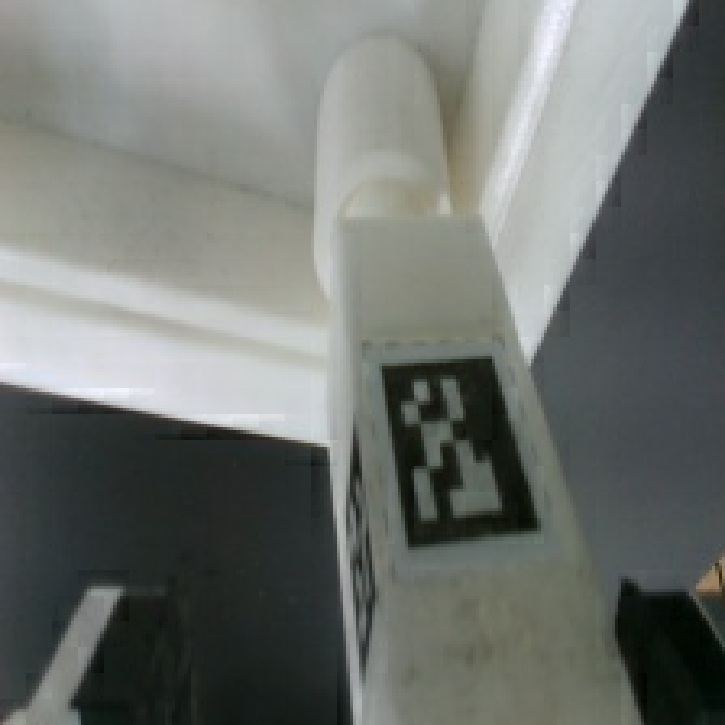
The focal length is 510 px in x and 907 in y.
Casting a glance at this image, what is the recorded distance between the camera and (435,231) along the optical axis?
10.5cm

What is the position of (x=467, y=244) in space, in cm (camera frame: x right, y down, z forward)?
(2.0, -1.3, 10.4)

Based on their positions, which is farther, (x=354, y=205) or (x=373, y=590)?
(x=354, y=205)

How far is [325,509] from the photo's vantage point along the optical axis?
0.770 ft

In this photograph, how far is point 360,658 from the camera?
72 millimetres

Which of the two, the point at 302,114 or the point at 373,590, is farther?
the point at 302,114

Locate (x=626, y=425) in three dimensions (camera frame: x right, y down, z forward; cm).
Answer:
(10.6, 1.6, 21.0)

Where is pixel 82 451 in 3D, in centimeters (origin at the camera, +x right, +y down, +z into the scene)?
(-11.7, 2.2, 21.0)

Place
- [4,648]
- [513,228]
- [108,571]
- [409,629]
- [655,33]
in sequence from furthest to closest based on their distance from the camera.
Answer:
[4,648] → [108,571] → [513,228] → [655,33] → [409,629]

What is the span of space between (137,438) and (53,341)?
7.7cm

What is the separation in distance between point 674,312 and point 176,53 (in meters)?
0.167

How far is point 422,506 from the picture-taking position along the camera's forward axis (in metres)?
0.078

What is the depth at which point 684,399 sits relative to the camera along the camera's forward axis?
203mm

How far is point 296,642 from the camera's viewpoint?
0.984ft

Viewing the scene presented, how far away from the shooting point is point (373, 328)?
9.2cm

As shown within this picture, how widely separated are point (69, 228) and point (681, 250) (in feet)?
0.593

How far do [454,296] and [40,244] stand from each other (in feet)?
0.330

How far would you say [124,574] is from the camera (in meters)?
0.258

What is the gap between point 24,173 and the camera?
131 mm

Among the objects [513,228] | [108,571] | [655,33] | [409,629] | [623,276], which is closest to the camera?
[409,629]

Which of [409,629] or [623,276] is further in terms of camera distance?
[623,276]

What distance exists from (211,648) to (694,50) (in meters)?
0.283

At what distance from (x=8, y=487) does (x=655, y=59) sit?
0.252 metres
